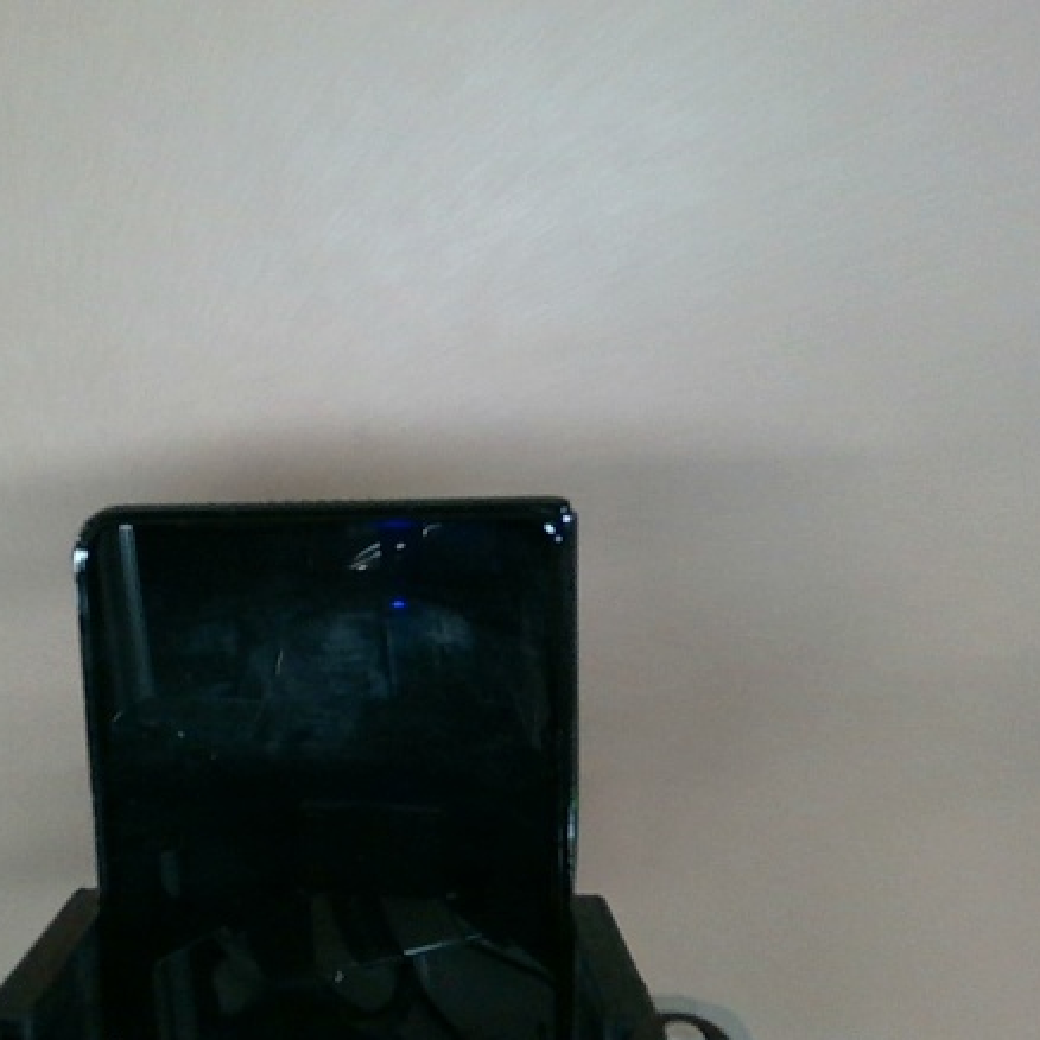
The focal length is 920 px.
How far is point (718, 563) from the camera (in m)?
0.22
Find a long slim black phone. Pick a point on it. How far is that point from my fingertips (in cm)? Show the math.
Where the fingertips would meet: pixel (339, 928), depth ≈ 16.4 cm
Long slim black phone: pixel (328, 687), depth ≈ 13.3 cm
Ahead = object depth - fingertip depth = 13.3 - 16.4 = -3.1 cm
Right of the fingertips ≈ 0.1 cm
Down from the fingertips ≈ -4.7 cm
Distance = √(ahead² + right² + down²) = √((-3.1)² + 0.1² + (-4.7)²) = 5.6 cm
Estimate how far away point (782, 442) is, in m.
0.21
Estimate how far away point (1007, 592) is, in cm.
22.2
